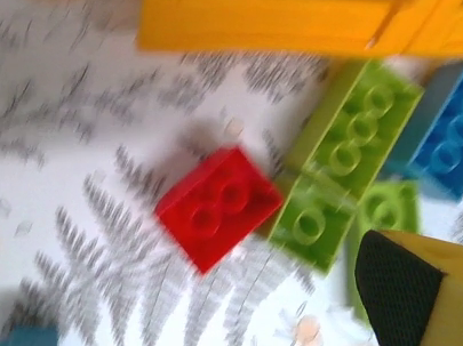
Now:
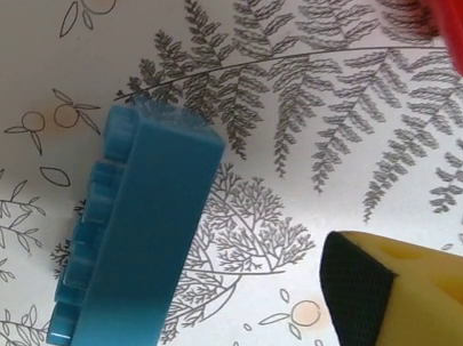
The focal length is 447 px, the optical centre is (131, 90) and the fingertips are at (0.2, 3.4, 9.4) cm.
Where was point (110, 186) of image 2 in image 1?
out of view
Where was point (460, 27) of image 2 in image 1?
[183, 247]
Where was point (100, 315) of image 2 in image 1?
out of view
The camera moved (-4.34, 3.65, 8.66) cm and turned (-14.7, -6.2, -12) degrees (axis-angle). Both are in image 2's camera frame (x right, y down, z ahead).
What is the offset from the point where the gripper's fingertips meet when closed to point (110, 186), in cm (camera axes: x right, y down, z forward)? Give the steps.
In image 1: out of view, so can't triangulate
Depth by eye ≈ 10.1 cm
Right of the camera = (x - centre x) · depth / focal length = (110 - 131) · 10.1 / 447 = -0.5 cm
Down from the camera = (y - centre y) · depth / focal length = (186 - 90) · 10.1 / 447 = 2.2 cm
Offset = (right, down, depth) - fingertips = (-0.5, 2.2, 10.1) - (0.2, 3.4, 9.4) = (-0.7, -1.2, 0.7) cm
Between the fingers? maybe
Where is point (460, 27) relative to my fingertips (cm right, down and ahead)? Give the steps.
In image 1: (183, 247)
Lens distortion: small
Without the rotation = (183, 247) rotated by (14.7, 6.2, 12) degrees = (207, 140)
Shift in x = 207 - 460 = -253 px
Pixels from centre = 207 - 131 = 76 px
Depth = (focal length · move right - pixels from centre · move ahead) / shift = (447 · (-4.34) - 76 · 8.66) / (-253) = (-1939.98 - 658.16) / (-253) = -2598.14 / (-253) = 10.3 cm
Right of the camera = (x - centre x) · depth / focal length = (460 - 131) · 10.3 / 447 = 7.6 cm
Down from the camera = (y - centre y) · depth / focal length = (27 - 90) · 10.3 / 447 = -1.5 cm
Offset = (right, down, depth) - fingertips = (7.6, -1.5, 10.3) - (0.2, 3.4, 9.4) = (7.4, -4.9, 0.9) cm
Between the fingers? no
